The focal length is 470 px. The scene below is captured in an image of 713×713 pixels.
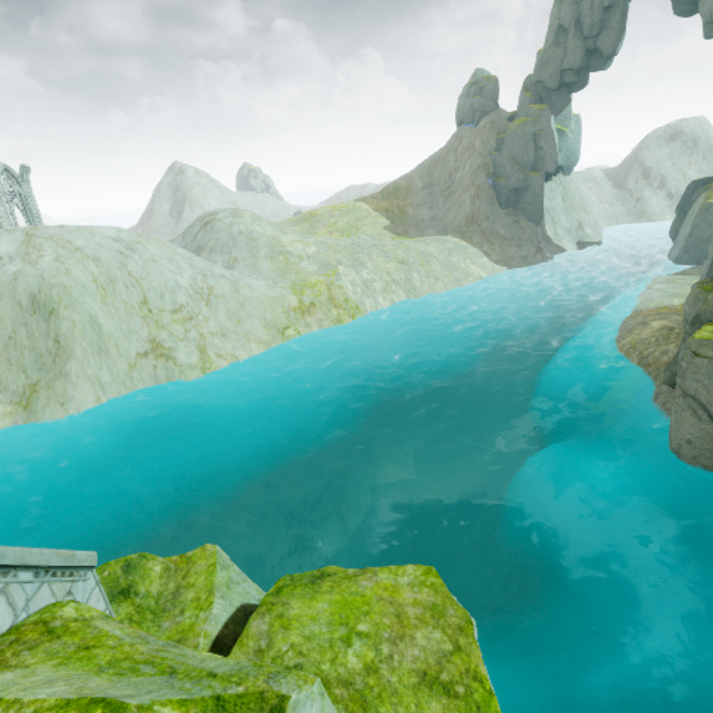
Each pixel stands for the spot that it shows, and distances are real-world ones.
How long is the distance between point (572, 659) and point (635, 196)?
243 feet

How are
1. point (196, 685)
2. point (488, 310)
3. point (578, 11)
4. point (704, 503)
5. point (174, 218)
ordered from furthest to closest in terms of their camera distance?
point (174, 218)
point (578, 11)
point (488, 310)
point (704, 503)
point (196, 685)

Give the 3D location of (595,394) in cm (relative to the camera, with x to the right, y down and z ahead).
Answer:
(1235, 199, 2403)

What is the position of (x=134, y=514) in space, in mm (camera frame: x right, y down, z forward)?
(-10052, 7219, 21163)

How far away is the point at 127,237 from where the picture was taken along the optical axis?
2926 cm

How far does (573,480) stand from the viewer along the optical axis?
17.7m

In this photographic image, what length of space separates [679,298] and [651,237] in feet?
141

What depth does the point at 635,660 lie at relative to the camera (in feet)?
34.6

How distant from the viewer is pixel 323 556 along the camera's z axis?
894 inches

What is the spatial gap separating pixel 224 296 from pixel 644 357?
24.2 meters

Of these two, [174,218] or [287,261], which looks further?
[174,218]

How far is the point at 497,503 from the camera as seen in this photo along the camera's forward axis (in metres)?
21.5

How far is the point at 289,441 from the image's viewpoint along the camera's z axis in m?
26.2

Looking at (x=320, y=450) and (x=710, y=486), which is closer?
(x=710, y=486)

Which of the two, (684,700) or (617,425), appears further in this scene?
(617,425)

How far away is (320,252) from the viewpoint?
3979cm

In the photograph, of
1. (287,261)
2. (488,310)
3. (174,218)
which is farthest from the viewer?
(174,218)

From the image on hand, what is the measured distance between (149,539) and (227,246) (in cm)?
2397

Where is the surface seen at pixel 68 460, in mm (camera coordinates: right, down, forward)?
(-14027, 5110, 22957)

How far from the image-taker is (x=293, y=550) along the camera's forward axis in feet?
73.6

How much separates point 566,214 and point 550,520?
46507mm

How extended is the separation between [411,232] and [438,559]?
38.5 m

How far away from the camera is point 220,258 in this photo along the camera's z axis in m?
37.6
